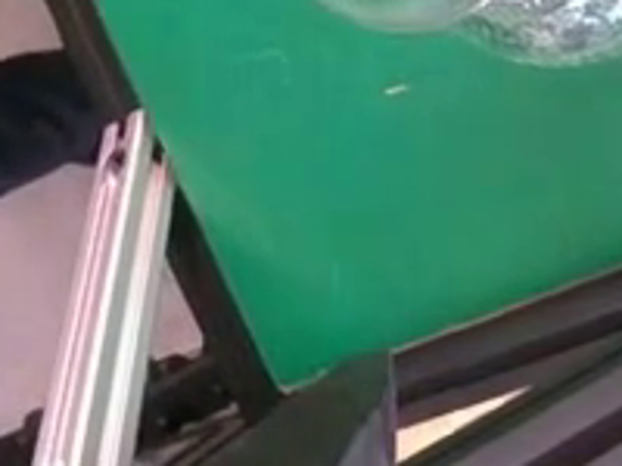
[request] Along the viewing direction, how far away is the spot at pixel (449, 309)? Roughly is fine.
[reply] 12 in
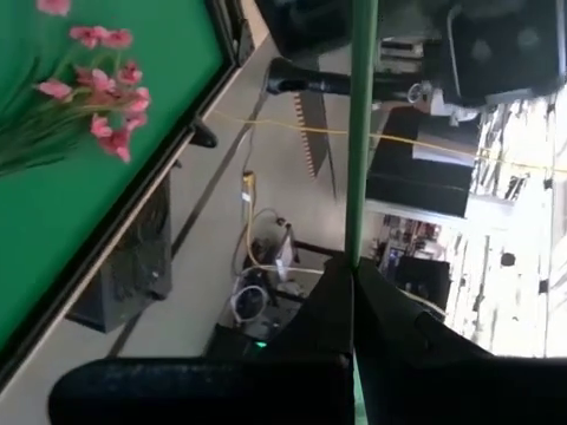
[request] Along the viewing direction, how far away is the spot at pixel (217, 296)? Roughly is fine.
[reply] 107 in
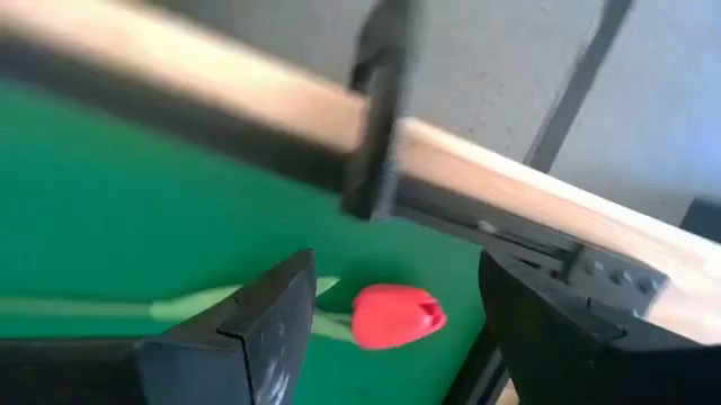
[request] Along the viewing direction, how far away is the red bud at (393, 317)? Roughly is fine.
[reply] 7 in
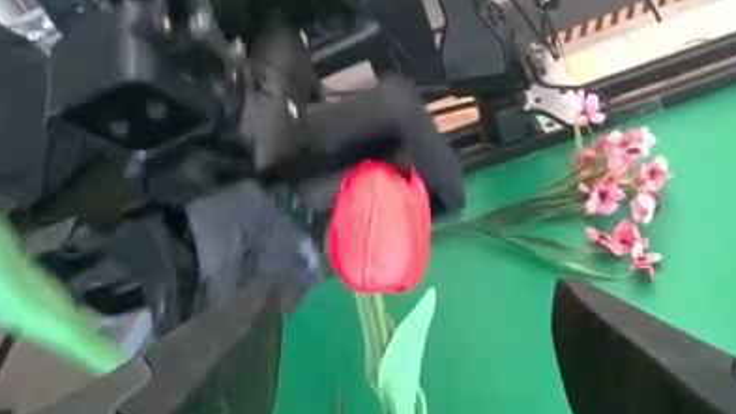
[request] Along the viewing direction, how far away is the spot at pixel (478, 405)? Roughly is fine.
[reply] 19 in
